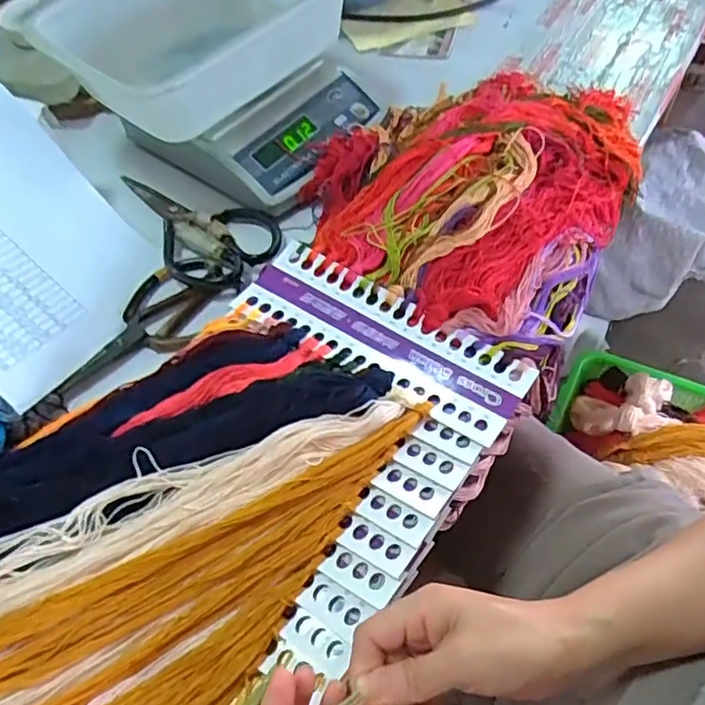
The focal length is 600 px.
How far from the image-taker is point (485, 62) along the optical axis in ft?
2.56

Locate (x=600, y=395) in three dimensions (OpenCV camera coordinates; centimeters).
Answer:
(45.6, 8.0, 105.9)

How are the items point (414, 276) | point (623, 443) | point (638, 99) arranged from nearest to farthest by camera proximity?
1. point (414, 276)
2. point (638, 99)
3. point (623, 443)

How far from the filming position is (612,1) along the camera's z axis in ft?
2.61

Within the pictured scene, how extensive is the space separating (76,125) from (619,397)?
2.957ft

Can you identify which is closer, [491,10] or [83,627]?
[83,627]

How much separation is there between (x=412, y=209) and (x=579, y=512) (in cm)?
30.6

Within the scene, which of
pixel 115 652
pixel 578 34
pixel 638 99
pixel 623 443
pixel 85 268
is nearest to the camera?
pixel 115 652

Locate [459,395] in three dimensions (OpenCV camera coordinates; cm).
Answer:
(8.2, 3.3, 44.7)

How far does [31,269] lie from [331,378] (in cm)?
28.8

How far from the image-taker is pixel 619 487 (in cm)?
52.2

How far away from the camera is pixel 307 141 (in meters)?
0.65

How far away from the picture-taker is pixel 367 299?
1.652 feet

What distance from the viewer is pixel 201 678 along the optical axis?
1.218 feet

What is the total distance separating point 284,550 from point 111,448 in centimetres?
14.3

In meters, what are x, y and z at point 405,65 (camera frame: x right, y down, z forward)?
(0.070, -0.352, 0.782)

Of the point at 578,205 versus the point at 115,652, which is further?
the point at 578,205

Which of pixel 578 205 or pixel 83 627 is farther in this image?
pixel 578 205

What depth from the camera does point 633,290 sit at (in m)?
1.08

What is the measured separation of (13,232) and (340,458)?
352mm

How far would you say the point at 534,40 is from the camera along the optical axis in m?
0.78

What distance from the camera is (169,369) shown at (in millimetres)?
487

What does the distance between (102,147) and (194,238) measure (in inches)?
8.40
